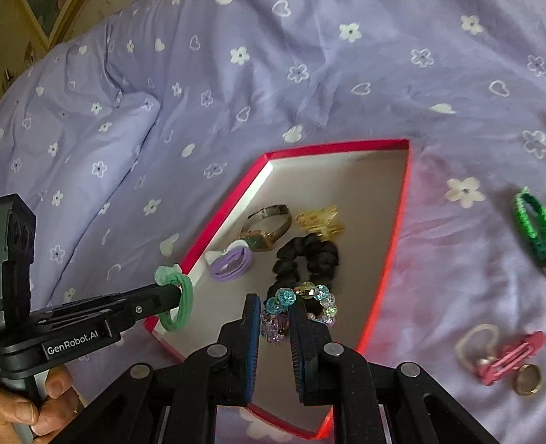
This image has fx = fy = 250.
Distance between pixel <254, 167> and pixel <322, 161> please
In mm, please. Reply in plain English. The Euclidean distance from pixel <254, 167> to pixel <322, 161> measures 96 mm.
Find the distance between pixel <348, 135> and the camera. In mm, please. Reply in plain English. The camera is separated from pixel <348, 135> by 335 mm.
Give me the depth of pixel <78, 387>. In mm, please. Reply in plain English. From the lens, pixel <78, 387> is about 225 mm away.
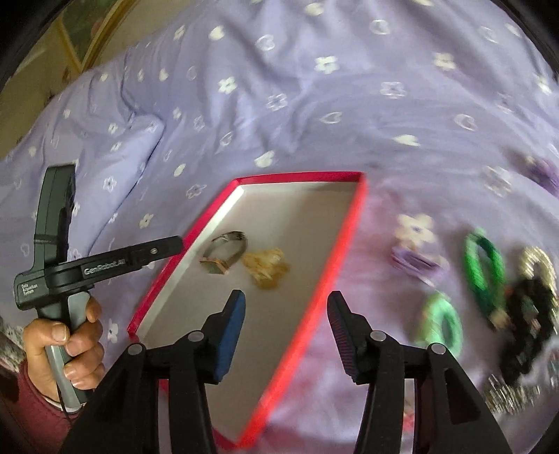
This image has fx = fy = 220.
Distance between pixel <361, 133> and pixel <216, 299> please
In mm, please. Reply in plain English. The Euclidean distance from pixel <361, 133> to pixel <216, 299> measures 304 mm.
Find the distance between pixel <460, 275> and the camera. In mm, please. Reply in plain English. The camera is separated from pixel <460, 275> by 138 mm.
Give me the depth of pixel <216, 299>. In mm, please. Reply in plain English. From the lens, pixel <216, 299> is about 225 mm away.
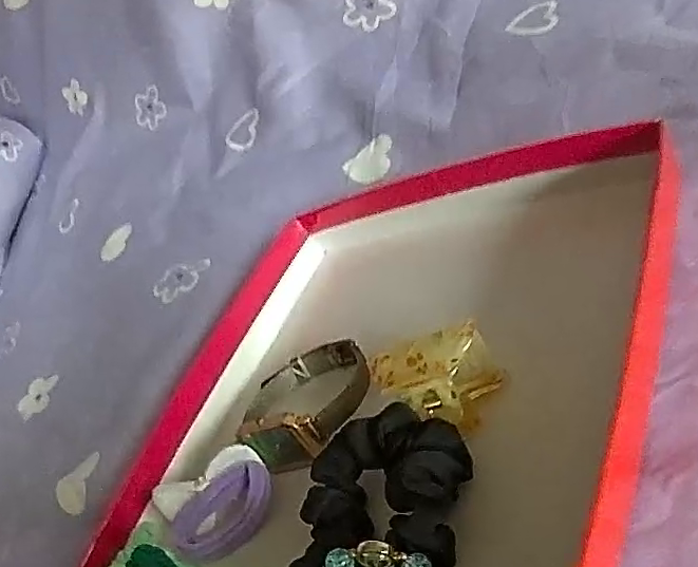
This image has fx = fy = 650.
Distance between pixel <585, 537> and pixel <342, 280> please
In mm, please. Reply in plain English. The Euclidean distance from pixel <585, 537> to pixel <342, 280> measures 227 mm.
Find the distance between pixel <390, 382> and the camera. In mm, please. Reply in plain English. The camera is separated from pixel <390, 382> by 220 mm.
Give me the depth of pixel <238, 215>. In mm, please. Reply in plain English. From the lens, pixel <238, 215> is about 454 mm away.
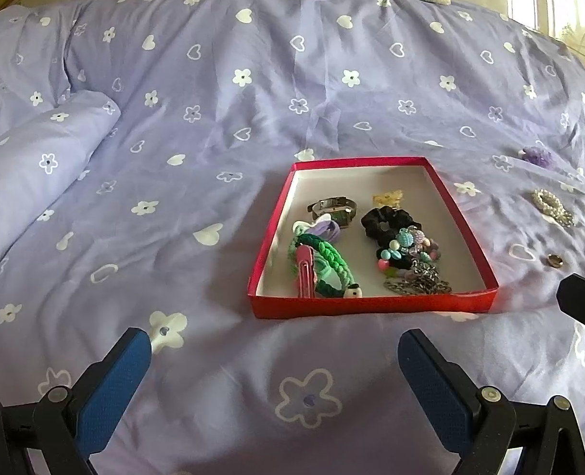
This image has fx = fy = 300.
Distance between pixel <512, 360> and pixel <353, 465> please
In mm, please. Reply in plain English. The Euclidean distance from pixel <512, 360> to pixel <353, 465> measures 123 mm.
Find the distance between pixel <414, 227> and the camera. In mm, please. Reply in plain English. The camera is separated from pixel <414, 227> by 283 mm.
Give me the depth of pixel <353, 465>. In mm, please. Reply in plain English. From the lens, pixel <353, 465> is about 133 mm away.
